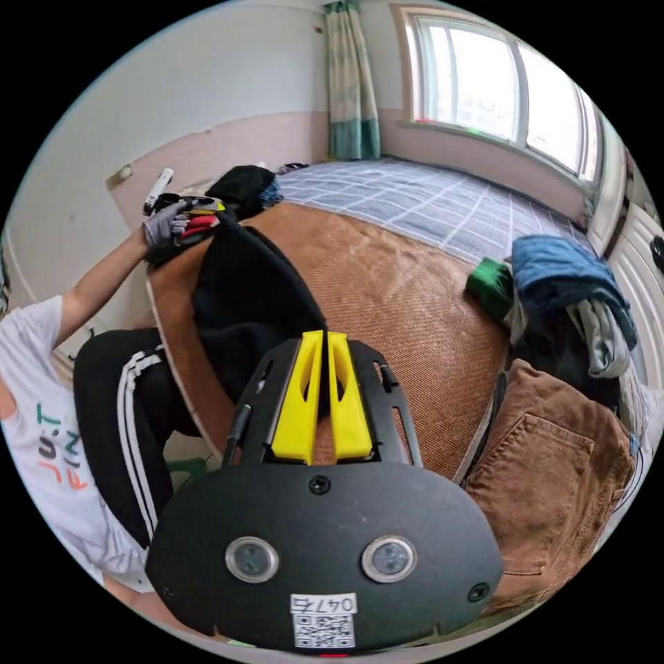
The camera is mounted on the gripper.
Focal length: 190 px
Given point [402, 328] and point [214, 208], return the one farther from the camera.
point [214, 208]
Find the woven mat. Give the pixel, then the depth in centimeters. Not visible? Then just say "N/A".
[408, 311], 36 cm
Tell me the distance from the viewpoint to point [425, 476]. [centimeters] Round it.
about 4 cm
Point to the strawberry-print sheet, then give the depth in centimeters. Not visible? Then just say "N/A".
N/A
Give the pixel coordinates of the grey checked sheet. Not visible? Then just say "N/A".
[429, 200]
